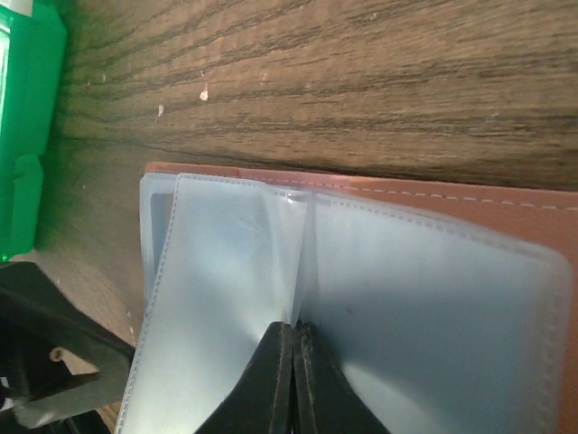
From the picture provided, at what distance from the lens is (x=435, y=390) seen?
69 millimetres

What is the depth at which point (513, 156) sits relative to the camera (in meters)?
0.06

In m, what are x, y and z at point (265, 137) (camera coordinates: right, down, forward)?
(-0.006, -0.024, 0.106)

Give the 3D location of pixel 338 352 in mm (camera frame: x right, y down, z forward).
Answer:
(12, 33, 85)

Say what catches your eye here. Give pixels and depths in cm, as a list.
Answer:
- holder (433, 298): 7.0 cm

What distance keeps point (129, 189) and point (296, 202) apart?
0.388 feet

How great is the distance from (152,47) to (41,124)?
0.15m

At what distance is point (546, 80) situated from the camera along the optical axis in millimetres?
59

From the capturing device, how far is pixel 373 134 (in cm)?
8.2

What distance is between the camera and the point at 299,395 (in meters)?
0.06

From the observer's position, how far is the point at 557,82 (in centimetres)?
5.8

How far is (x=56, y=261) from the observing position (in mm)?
286

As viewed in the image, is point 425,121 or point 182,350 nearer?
point 425,121

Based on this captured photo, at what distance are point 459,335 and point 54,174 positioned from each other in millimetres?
301

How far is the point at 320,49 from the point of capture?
0.296 feet

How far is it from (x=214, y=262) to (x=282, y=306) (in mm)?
32

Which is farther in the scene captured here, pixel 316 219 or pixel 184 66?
pixel 184 66

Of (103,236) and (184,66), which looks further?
(103,236)
